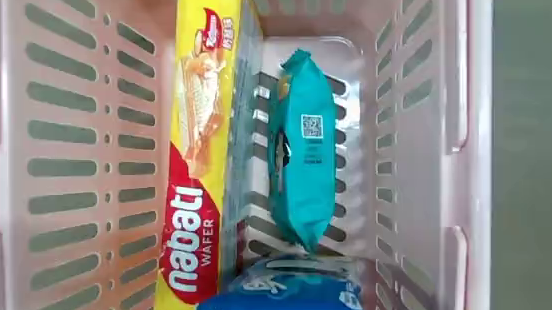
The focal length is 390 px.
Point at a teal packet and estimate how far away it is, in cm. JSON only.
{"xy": [301, 104], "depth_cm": 23.8}
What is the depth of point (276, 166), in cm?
25.7
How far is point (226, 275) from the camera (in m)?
0.217
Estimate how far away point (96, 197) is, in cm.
20.8
